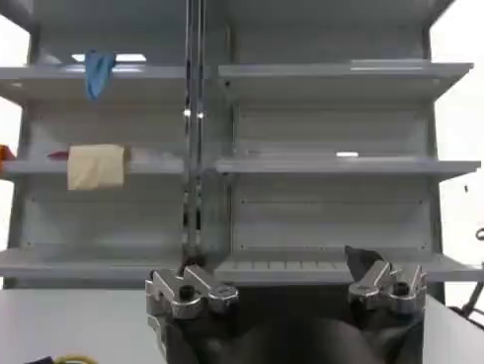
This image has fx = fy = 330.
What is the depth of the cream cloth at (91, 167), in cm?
115.8
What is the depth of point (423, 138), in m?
1.49
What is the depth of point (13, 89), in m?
1.31
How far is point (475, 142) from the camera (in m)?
1.49
